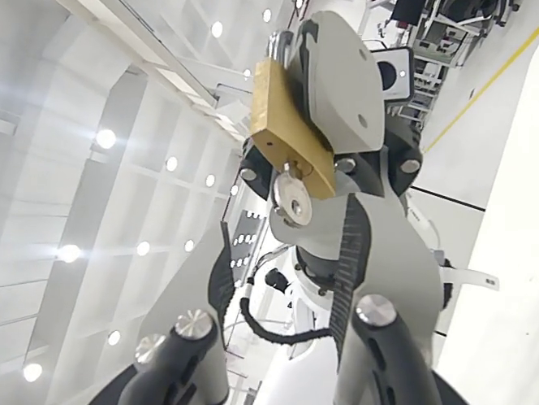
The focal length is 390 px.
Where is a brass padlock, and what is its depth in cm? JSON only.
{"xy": [287, 116], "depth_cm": 17.1}
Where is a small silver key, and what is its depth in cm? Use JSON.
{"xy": [294, 204], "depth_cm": 17.5}
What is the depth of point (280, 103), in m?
0.170
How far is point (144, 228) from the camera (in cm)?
601.3
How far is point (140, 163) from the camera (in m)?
5.465
